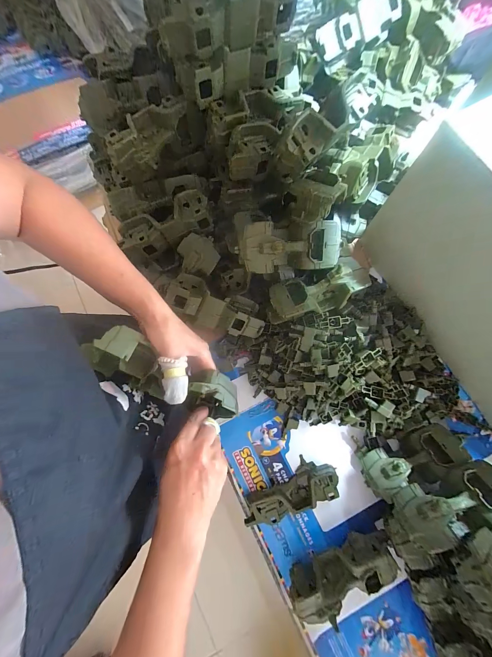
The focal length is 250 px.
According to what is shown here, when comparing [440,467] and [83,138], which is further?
[83,138]

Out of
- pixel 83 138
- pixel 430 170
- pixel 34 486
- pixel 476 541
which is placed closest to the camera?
pixel 34 486

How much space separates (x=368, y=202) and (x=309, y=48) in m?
0.329

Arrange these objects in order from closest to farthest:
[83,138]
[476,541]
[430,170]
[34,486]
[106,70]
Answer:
[34,486]
[476,541]
[430,170]
[106,70]
[83,138]

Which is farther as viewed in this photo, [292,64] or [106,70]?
[106,70]

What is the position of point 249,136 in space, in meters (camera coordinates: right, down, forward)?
(0.005, -0.308, 0.395)

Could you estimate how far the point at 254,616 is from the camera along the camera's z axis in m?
1.049

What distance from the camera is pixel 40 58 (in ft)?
4.026

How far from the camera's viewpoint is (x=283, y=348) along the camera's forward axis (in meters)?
0.456

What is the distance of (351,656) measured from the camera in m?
0.416

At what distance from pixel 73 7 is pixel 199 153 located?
1491 millimetres

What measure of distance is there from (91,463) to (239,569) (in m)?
1.509

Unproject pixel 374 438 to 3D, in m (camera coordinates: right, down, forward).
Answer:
(0.248, 0.213, 0.476)

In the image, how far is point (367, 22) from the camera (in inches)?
19.83

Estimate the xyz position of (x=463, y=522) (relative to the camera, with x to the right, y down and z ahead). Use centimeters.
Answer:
(32.7, 29.0, 36.9)

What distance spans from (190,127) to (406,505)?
712mm

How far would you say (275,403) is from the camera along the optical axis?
1.680 ft

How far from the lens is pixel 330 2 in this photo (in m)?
0.545

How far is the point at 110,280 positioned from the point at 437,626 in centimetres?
70.7

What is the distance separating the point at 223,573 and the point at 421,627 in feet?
3.741

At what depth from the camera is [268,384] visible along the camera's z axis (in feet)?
1.545

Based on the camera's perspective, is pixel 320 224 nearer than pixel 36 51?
Yes

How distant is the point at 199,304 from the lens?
1.443 ft
